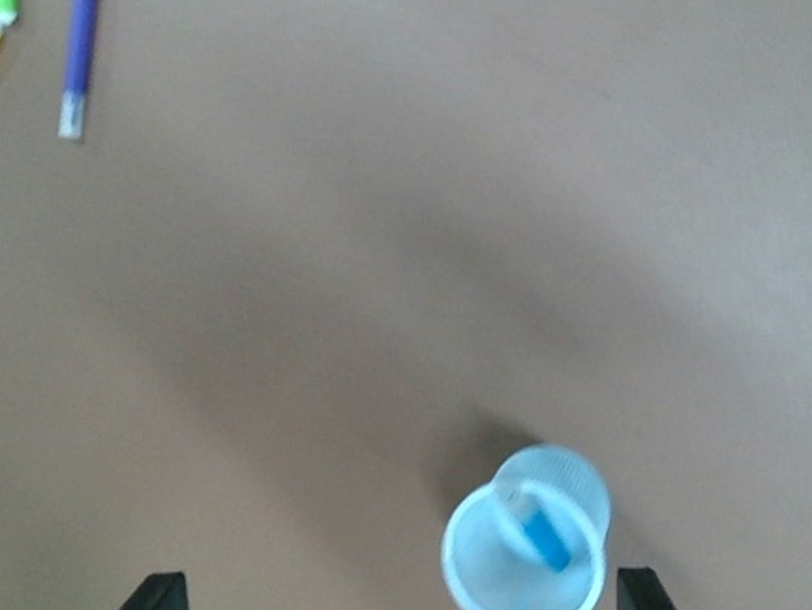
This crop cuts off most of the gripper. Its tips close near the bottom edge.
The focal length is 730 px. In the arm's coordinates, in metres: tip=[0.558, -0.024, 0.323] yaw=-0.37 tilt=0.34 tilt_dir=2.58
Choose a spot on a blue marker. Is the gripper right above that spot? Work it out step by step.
Blue marker: at (544, 532)
Going straight down, the gripper lands at: (594, 381)
Error right in the picture ≈ -0.031 m
Error up in the picture ≈ -0.099 m
Picture right, in the arm's axes = (cos(yaw), sin(yaw)) = (cos(-0.37), sin(-0.37)) = (0.932, -0.362)
Picture up, in the arm's axes = (-sin(yaw), cos(yaw)) = (0.362, 0.932)
Move = error right · picture right + error up · picture up = -0.031 · (0.932, -0.362) + (-0.099) · (0.362, 0.932) = (-0.065, -0.081) m
Goal = tip + move = (0.558, -0.024) + (-0.065, -0.081) = (0.493, -0.105) m
Length of the move = √((-0.065)² + (-0.081)²) = 0.104 m
Lined up (within 0.02 m)? 0.104 ≥ 0.02, so no
